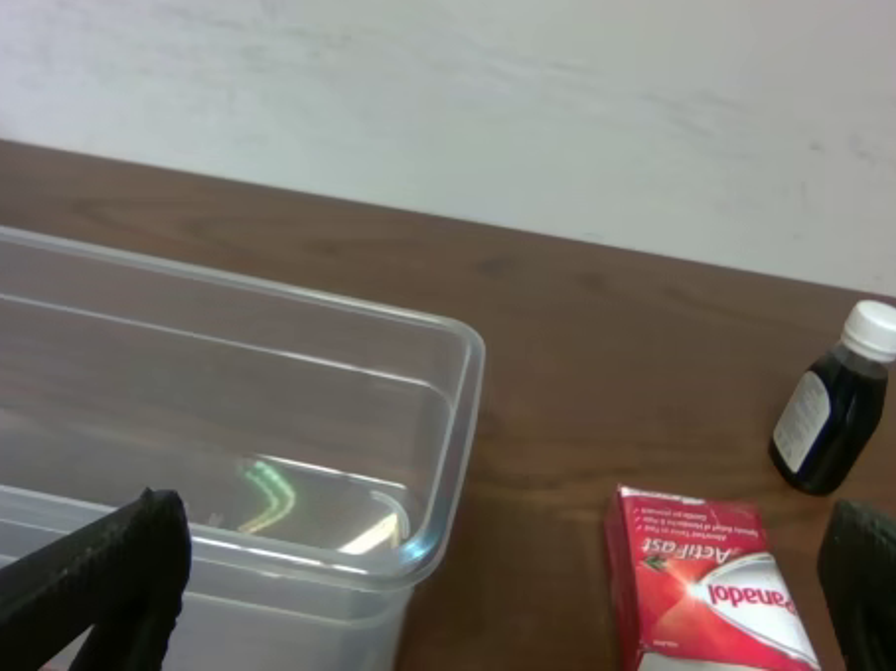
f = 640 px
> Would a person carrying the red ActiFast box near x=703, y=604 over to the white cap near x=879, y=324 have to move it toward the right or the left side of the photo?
right
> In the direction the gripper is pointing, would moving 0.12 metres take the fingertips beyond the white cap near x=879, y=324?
no
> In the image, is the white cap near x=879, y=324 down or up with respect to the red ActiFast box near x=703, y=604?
up
